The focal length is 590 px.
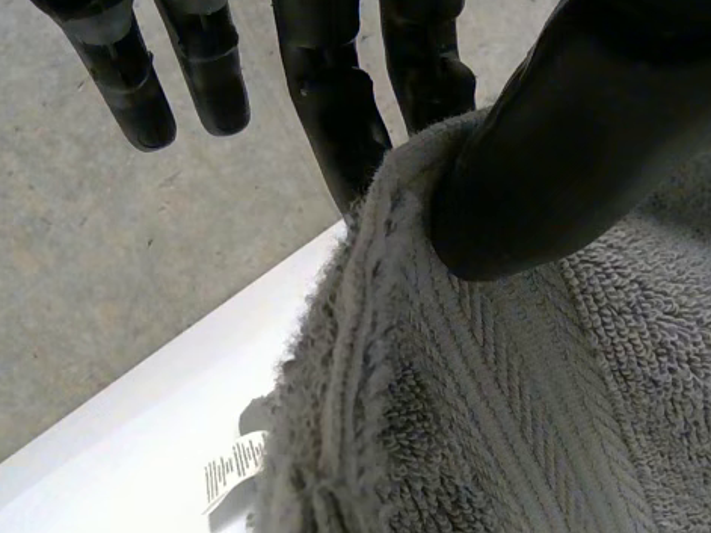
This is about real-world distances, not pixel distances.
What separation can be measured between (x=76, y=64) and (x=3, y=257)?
0.655 ft

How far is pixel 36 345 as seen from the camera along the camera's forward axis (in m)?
0.611

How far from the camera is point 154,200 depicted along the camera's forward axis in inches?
25.53

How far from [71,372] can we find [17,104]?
0.265 m

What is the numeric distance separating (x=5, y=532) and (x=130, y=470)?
0.362 ft

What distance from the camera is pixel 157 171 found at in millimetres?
648

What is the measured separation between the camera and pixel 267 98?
2.275 feet

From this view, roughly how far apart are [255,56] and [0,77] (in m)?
0.247

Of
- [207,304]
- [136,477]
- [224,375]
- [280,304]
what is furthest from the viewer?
[207,304]

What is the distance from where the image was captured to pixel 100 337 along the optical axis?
636 mm

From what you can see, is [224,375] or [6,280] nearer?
[224,375]

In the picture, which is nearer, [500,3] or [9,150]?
[9,150]

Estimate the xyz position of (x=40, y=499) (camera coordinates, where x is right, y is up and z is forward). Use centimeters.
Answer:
(-25.1, -18.6, 48.0)

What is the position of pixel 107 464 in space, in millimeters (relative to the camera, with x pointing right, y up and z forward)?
(-194, -156, 471)

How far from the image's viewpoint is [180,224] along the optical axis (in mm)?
662

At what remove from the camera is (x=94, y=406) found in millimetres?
606

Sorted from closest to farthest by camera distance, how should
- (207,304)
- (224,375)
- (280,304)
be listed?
(224,375), (280,304), (207,304)

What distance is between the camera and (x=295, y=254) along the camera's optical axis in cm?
71.1

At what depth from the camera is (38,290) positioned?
0.609m

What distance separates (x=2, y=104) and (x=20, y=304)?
0.188 metres

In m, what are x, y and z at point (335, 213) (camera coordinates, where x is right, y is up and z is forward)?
(-0.023, 0.064, 0.741)

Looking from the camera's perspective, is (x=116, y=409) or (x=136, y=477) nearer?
(x=136, y=477)

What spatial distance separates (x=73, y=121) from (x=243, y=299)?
241 mm
